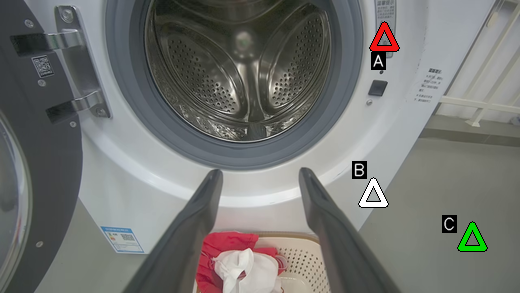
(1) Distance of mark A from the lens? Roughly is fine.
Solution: 24 centimeters
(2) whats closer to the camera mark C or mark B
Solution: mark B
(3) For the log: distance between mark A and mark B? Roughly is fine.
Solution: 27 centimeters
